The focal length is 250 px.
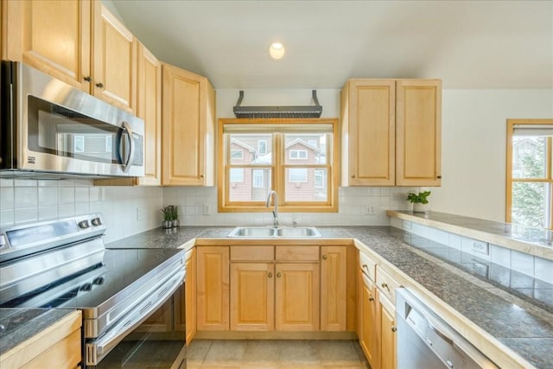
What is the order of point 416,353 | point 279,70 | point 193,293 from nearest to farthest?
point 416,353 → point 193,293 → point 279,70

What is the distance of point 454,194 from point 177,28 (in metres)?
3.23

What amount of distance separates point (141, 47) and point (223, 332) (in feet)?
7.69

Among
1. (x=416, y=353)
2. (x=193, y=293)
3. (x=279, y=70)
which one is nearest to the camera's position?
(x=416, y=353)

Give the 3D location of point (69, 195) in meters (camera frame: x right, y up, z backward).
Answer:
(-1.26, -0.07, -1.54)

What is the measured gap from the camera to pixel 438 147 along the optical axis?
2.38 meters

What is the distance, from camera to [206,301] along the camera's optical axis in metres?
2.13

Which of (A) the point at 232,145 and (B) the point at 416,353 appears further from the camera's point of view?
(A) the point at 232,145

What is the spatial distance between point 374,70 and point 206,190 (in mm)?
2153

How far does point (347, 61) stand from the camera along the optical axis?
2475 mm

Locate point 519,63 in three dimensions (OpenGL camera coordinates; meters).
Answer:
(2.38, 1.19, -2.48)

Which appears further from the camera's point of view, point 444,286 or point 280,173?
point 280,173

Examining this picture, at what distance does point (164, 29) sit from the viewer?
2.22m

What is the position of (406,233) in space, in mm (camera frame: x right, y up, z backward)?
(1186, -449, -2312)

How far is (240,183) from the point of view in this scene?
9.44 feet

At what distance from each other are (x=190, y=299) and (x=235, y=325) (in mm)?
443

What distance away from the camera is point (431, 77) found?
8.66 ft

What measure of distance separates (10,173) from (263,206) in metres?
2.02

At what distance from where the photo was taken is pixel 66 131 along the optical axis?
1.04m

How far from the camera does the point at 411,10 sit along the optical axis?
2049 mm

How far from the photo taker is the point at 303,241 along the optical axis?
84.0 inches

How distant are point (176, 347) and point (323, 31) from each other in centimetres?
259
